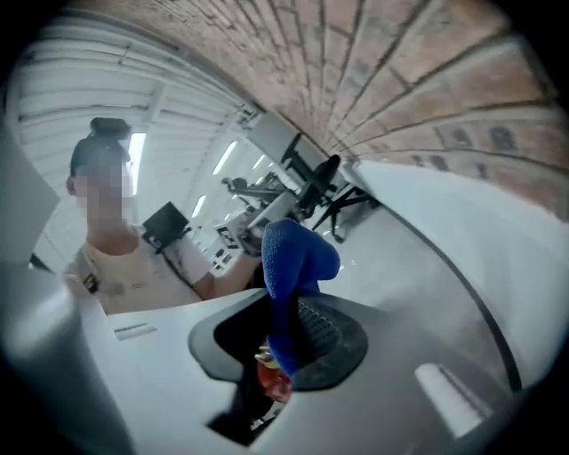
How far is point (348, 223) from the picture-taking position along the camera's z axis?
102.7 centimetres

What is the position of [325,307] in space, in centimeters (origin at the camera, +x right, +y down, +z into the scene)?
(2.5, 5.0, 7.0)

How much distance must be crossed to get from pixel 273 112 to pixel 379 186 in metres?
1.660

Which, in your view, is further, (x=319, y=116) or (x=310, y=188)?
(x=310, y=188)

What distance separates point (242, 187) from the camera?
1.015 m

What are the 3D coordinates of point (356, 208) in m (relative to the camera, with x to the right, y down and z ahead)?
(0.643, -0.138, 1.092)

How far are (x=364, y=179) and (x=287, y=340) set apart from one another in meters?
0.962

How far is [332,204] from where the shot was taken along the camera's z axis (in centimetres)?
112.0

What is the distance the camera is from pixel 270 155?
168.5 centimetres

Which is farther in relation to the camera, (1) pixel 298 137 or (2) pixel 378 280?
(1) pixel 298 137

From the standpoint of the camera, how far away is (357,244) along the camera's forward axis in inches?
30.17

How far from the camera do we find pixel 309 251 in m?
0.109

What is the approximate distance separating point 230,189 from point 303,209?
0.582m

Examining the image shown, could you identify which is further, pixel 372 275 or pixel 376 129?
pixel 372 275

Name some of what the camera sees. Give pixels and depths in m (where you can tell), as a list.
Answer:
- red extinguisher (274, 379)
- cloth (294, 267): 0.101 m

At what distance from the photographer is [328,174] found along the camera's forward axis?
0.849 m

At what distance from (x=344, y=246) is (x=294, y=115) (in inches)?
45.45

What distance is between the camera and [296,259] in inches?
4.02
